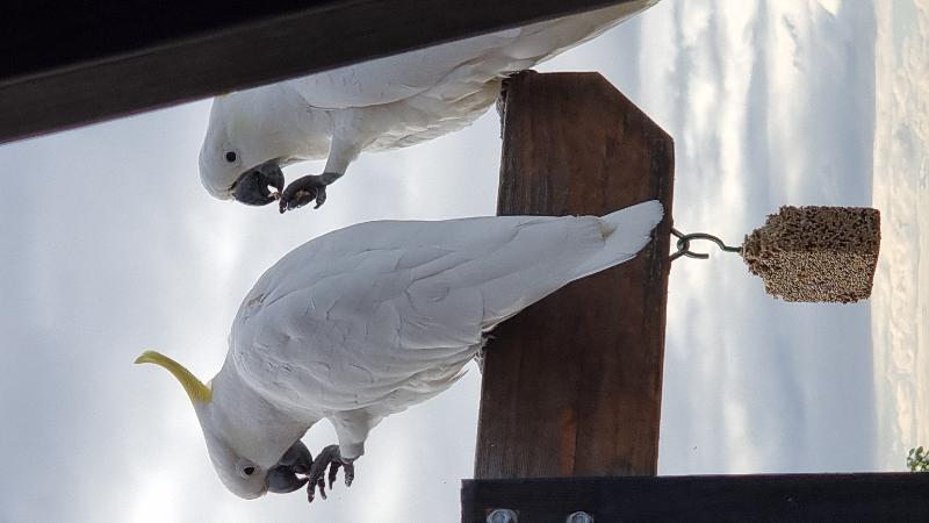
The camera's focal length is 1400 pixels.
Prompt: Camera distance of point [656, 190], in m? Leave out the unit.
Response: 1.199

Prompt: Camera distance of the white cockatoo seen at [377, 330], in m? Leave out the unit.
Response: 1.189

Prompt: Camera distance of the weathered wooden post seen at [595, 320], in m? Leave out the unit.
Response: 1.160

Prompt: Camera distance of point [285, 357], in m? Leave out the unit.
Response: 1.244

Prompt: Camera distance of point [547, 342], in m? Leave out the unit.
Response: 1.165

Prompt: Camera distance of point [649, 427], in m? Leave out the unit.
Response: 1.113

